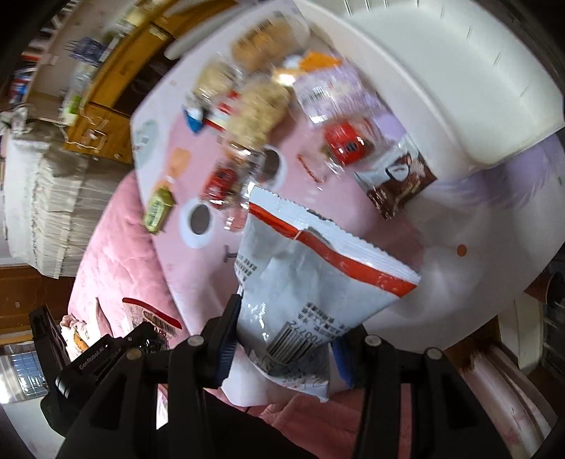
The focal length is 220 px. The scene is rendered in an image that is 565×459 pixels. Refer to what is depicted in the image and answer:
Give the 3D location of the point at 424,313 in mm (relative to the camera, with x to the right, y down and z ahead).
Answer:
(144, 71, 177)

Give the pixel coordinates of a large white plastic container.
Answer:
(441, 81)

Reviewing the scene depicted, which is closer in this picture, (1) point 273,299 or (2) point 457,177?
(1) point 273,299

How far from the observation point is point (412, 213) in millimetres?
181

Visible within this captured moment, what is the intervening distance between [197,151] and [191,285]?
0.639 ft

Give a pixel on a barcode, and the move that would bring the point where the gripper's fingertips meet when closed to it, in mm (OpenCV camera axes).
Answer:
(289, 342), offset (1, 3, -50)

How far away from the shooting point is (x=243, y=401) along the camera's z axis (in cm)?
26.4

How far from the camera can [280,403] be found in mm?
241

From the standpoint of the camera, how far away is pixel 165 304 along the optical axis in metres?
0.512

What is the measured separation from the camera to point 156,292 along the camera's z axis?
20.39 inches

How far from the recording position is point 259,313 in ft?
0.277

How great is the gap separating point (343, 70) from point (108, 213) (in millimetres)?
855

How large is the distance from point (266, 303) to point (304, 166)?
0.158 metres

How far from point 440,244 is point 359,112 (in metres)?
0.152

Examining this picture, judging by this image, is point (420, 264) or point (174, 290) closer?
point (420, 264)

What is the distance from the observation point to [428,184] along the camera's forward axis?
0.172 metres

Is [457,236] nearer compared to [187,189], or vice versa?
[457,236]

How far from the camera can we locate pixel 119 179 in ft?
3.610

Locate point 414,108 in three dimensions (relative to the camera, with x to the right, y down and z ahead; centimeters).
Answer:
(9.7, -9.9, 11.4)
